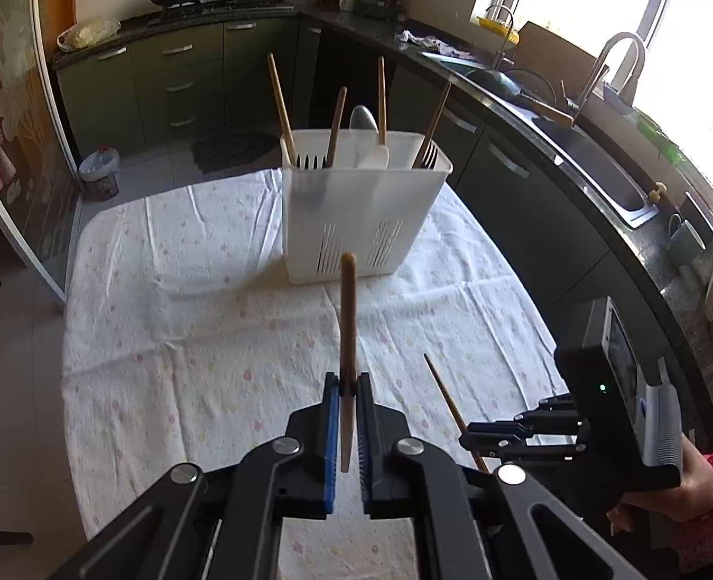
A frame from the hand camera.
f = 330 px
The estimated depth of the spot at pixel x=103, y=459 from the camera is 0.21 metres.
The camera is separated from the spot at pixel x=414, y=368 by 0.33 metres.
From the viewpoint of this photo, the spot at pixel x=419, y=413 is 0.30 metres away.
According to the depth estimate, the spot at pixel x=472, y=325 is 0.38 metres from the camera.
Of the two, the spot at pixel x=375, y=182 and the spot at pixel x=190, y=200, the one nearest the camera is the spot at pixel x=375, y=182.
